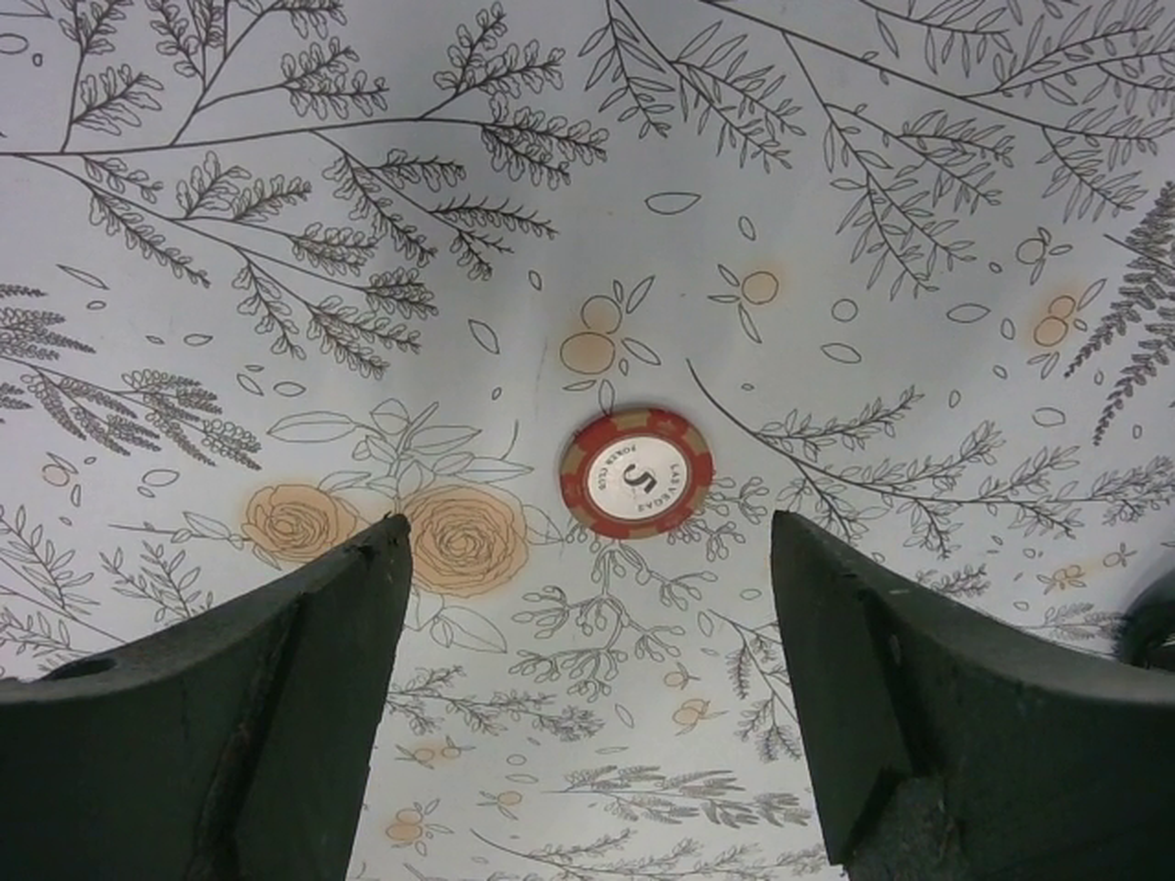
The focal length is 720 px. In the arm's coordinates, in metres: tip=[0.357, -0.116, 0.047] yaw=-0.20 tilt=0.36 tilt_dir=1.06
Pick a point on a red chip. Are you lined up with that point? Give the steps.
Red chip: pixel (637, 470)
Spot straight below the gripper: (573, 449)
Offset right in the picture ≈ 0.017 m
Offset up in the picture ≈ -0.008 m
Picture right, in the arm's axes = (cos(yaw), sin(yaw)) = (cos(-0.20), sin(-0.20)) = (0.980, -0.199)
Picture up, in the arm's axes = (-sin(yaw), cos(yaw)) = (0.199, 0.980)
Move = offset right · picture right + offset up · picture up = 0.017 · (0.980, -0.199) + (-0.008) · (0.199, 0.980) = (0.015, -0.011) m
Goal = tip + move = (0.357, -0.116) + (0.015, -0.011) = (0.372, -0.127) m
Length of the move = √(0.015² + (-0.011)²) = 0.019 m
Lined up (within 0.02 m)? 0.019 < 0.02, so yes
